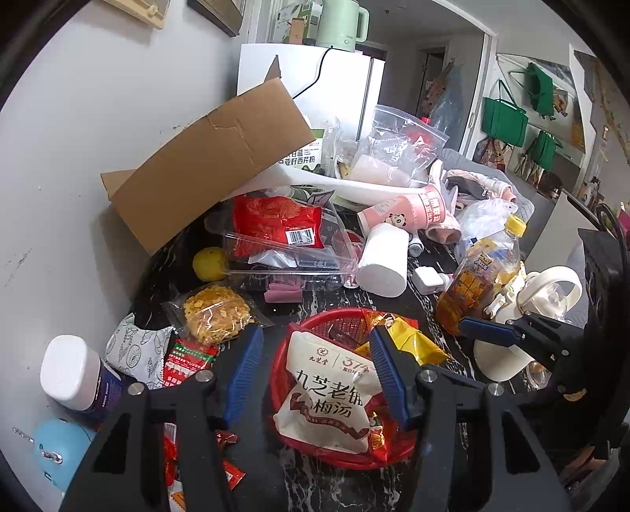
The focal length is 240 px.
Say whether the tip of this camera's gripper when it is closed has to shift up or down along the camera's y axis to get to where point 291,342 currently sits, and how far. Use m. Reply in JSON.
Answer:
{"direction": "down", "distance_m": 0.022}

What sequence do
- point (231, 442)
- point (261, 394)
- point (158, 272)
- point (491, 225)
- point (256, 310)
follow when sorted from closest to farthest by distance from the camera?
point (231, 442)
point (261, 394)
point (256, 310)
point (158, 272)
point (491, 225)

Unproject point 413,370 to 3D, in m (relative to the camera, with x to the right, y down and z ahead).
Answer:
(0.039, 0.040, 0.082)

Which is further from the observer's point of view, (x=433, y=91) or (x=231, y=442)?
(x=433, y=91)

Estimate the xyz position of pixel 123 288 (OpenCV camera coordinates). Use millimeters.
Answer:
(-298, 34, 292)

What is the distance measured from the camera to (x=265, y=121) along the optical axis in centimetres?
21.5

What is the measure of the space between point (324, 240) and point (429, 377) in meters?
0.32

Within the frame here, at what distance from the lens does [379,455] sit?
0.482 ft

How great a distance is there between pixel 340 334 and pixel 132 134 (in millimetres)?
427

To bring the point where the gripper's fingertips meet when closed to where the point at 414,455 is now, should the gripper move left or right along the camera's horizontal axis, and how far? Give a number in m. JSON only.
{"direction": "right", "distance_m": 0.028}

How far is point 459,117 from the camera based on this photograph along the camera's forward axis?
4.676 ft

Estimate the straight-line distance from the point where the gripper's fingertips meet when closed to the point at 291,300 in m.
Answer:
0.21

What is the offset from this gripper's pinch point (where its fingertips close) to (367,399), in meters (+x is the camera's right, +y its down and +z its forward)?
(0.038, 0.057, 0.017)

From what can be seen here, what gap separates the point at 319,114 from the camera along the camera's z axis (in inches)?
28.71

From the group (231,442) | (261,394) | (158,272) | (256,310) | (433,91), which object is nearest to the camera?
(231,442)

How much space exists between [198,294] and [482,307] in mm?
393

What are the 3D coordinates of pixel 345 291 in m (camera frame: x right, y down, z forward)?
(0.050, 0.039, 0.379)

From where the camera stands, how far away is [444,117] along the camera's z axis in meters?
1.54

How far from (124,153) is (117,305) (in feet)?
0.76

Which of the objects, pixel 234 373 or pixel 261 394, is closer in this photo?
pixel 234 373

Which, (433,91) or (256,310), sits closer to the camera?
(256,310)

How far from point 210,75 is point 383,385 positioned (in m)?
0.85

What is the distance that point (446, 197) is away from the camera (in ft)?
1.68

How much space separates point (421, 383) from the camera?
0.07 m

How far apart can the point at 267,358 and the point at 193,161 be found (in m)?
0.24

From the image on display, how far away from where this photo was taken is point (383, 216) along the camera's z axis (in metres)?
0.45

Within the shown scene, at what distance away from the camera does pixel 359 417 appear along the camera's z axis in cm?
13.8
